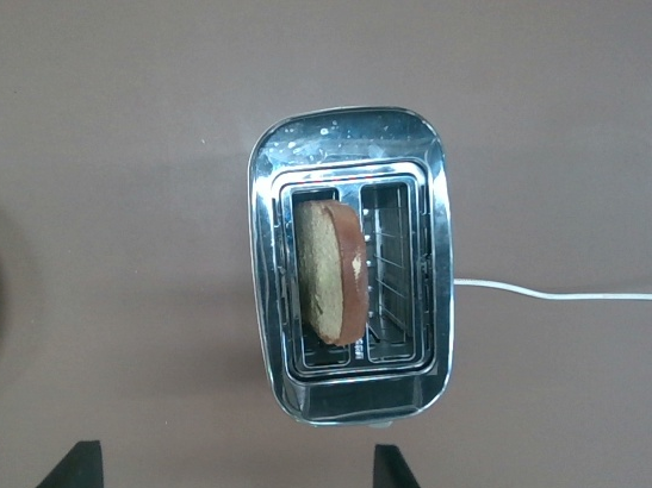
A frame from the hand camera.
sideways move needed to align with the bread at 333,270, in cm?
5.3cm right, roughly.
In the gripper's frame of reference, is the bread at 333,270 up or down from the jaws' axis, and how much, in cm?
Move the gripper 5.3cm up.
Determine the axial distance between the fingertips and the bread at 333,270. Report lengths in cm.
16.4cm ahead.
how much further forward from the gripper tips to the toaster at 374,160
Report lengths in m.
About 0.192m along the axis.
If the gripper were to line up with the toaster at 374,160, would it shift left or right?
Right, I think.
